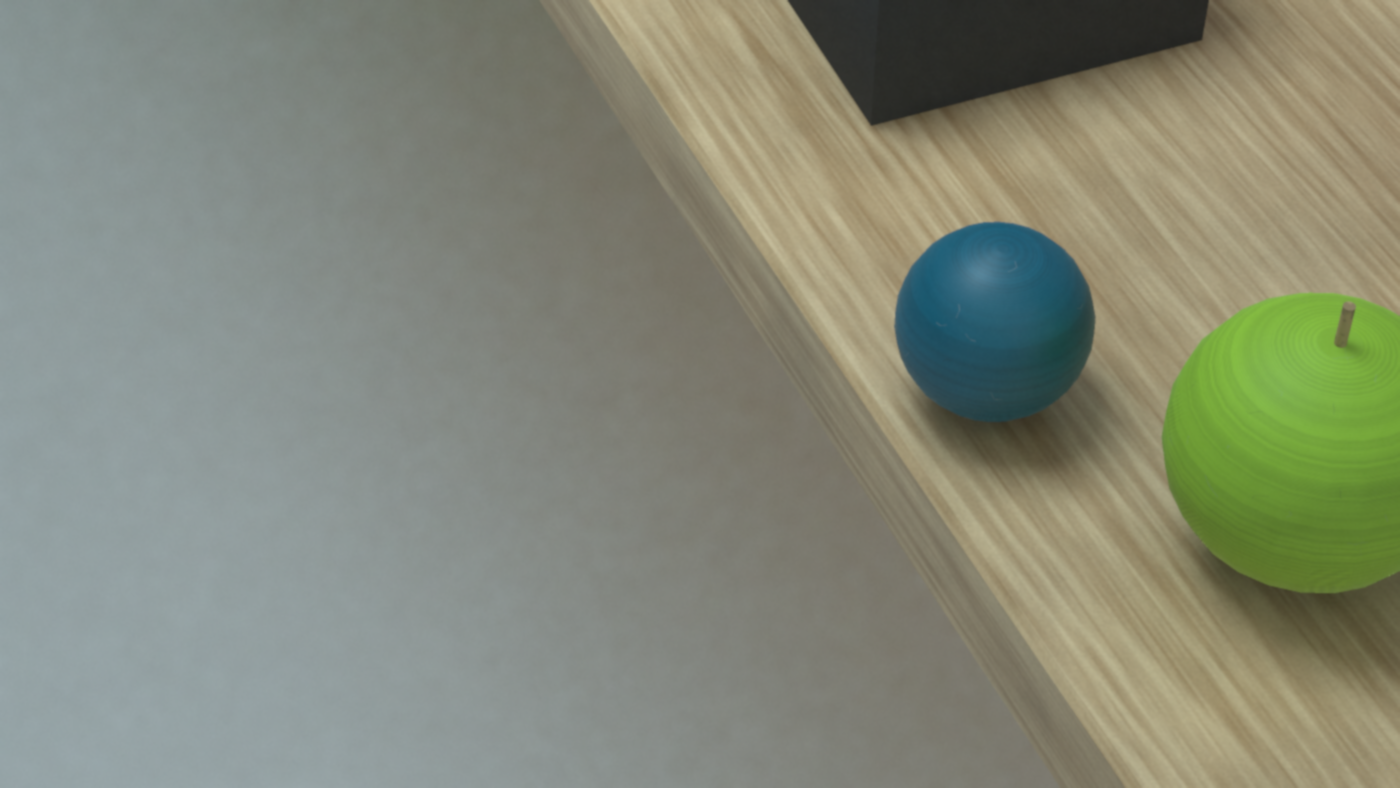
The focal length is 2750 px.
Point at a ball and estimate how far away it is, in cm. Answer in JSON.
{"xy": [994, 321], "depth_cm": 56.8}
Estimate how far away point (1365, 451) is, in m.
0.526
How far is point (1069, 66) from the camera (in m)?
0.676
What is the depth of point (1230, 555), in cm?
54.7
